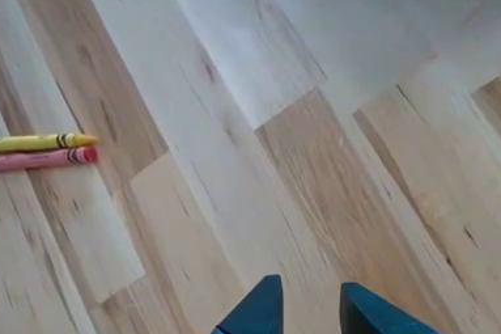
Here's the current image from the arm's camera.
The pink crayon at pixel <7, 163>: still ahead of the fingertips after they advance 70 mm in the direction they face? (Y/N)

Y

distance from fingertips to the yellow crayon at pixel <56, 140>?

The yellow crayon at pixel <56, 140> is 202 mm away.

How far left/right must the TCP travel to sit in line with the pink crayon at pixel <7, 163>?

Looks like 175 mm left.

